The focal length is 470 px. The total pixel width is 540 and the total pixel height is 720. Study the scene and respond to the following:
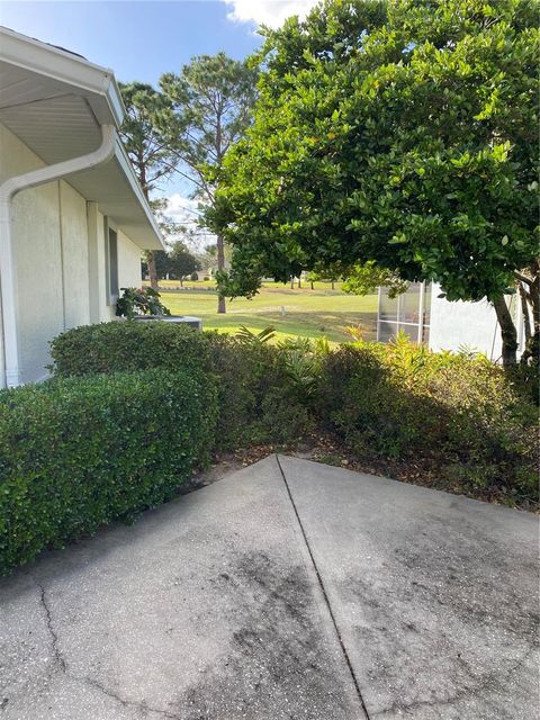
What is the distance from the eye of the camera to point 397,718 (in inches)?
67.5

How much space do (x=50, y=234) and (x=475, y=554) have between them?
5.68 metres

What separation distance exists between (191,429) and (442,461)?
2.42 metres

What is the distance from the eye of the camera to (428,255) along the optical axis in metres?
2.92

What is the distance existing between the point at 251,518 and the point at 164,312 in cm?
904

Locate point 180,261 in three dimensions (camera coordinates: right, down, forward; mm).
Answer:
(-8536, -9395, 44406)

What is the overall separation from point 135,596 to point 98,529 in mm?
761

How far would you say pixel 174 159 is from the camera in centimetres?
2156

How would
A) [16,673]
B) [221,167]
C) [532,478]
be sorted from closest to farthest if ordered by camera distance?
[16,673] < [532,478] < [221,167]

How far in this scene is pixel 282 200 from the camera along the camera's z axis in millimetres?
3568

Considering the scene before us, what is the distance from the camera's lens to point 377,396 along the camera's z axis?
443 centimetres

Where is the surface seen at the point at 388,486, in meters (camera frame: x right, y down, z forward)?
(1.00, 1.06, 3.90)

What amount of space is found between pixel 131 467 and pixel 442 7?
158 inches

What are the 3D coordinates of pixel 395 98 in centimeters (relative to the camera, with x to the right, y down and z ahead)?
(89, -185, 330)

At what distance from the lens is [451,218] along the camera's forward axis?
2.98m

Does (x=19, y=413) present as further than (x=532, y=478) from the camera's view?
No

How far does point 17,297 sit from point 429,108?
3.94 meters

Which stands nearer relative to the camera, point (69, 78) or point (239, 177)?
point (69, 78)

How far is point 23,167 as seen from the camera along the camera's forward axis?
4.82 meters

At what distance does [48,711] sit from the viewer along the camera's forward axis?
168 cm

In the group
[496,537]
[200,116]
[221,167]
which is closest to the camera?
[496,537]

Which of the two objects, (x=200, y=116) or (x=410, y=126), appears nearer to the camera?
(x=410, y=126)

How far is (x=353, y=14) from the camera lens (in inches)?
155
